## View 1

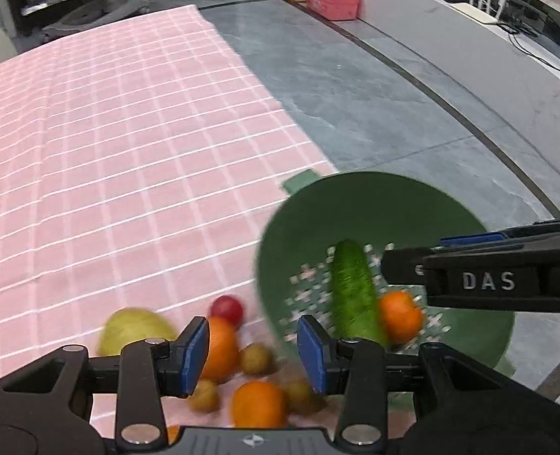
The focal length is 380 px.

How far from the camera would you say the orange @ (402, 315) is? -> It's 0.275m away.
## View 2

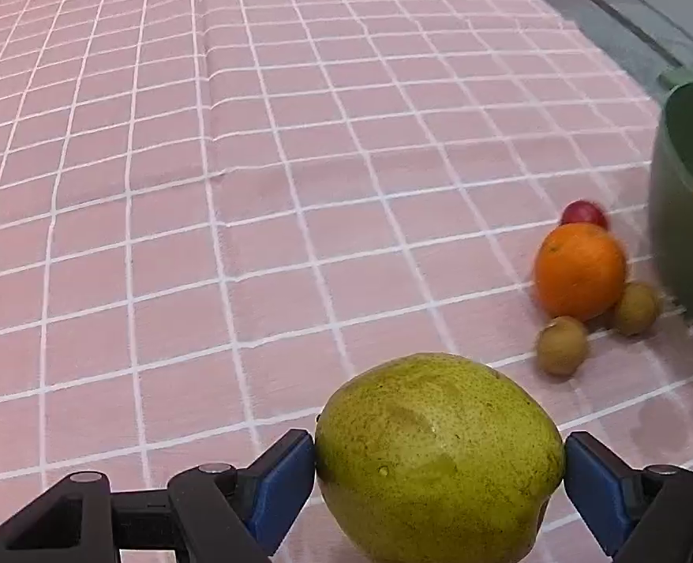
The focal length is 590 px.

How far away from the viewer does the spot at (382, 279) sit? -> I'd estimate 0.288m.
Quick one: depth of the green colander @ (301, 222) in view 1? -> About 0.306m.
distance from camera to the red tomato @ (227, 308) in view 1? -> Looks like 0.291m.
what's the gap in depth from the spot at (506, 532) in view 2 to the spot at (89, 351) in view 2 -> The spot at (89, 351) in view 2 sits 0.135m further back.
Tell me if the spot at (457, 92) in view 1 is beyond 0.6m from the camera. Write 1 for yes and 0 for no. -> 1
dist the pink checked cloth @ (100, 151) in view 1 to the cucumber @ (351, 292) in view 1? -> 0.367m or so.
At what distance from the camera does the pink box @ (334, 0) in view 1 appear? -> It's about 1.708m away.
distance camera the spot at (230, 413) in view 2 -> Somewhere near 0.239m.
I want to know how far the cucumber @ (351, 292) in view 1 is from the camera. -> Roughly 0.270m.
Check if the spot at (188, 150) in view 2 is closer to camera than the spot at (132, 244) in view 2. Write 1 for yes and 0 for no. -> 0
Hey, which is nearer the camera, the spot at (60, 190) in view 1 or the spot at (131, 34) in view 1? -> Should be the spot at (60, 190) in view 1.
